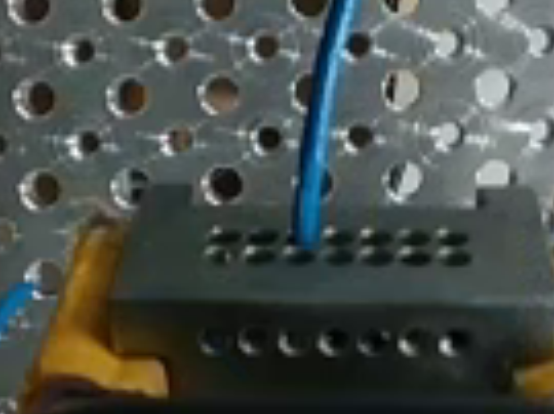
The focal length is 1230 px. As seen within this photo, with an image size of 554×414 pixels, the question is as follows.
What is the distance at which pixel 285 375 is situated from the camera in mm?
121

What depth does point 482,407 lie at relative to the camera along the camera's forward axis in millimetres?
90

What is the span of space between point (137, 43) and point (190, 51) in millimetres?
12

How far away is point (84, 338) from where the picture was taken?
12.1 centimetres

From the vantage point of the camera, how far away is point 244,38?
27.7 cm

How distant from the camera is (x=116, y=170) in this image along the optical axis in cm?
28.2

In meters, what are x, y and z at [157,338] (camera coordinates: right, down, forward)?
(-0.011, 0.013, 0.120)

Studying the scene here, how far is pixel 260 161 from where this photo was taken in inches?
11.00

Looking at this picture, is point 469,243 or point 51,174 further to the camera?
point 51,174

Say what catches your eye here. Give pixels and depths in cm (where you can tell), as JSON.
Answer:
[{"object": "black connector", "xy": [330, 268], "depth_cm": 12.1}, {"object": "blue cable", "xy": [350, 2]}]

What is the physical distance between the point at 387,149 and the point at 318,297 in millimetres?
163

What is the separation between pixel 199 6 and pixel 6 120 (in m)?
0.051

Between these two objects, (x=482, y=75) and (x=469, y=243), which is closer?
(x=469, y=243)

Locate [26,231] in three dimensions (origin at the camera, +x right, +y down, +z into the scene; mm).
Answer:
(-57, 6, 284)

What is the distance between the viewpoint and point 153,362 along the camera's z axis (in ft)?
0.400

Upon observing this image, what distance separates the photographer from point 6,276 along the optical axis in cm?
28.6
